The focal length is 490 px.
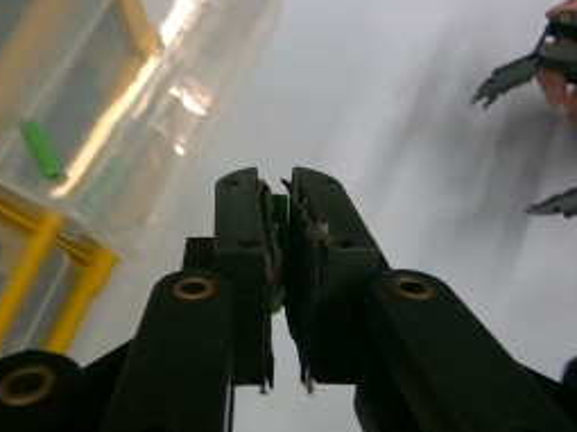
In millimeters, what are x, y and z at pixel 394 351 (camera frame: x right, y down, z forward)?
(14, 18, 68)

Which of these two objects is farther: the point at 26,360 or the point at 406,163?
the point at 406,163

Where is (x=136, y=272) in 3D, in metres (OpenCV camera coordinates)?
(-0.119, 0.044, 0.375)

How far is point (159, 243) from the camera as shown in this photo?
1.255ft

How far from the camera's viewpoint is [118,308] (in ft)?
1.20

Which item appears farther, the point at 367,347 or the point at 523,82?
the point at 523,82

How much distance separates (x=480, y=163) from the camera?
16.69 inches

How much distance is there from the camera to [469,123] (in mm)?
433

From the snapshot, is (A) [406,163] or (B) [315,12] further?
(B) [315,12]

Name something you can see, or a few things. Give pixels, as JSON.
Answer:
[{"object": "clear plastic drawer", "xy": [89, 71]}]

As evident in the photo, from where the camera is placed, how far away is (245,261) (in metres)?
0.08

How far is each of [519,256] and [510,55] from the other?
7.11 inches

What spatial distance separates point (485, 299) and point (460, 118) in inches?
5.94

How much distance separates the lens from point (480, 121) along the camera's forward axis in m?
0.43

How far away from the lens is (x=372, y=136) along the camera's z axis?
42.2cm

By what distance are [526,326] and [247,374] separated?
1.191 feet

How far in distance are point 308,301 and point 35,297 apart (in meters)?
0.23

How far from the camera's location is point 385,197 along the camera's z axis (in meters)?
0.41
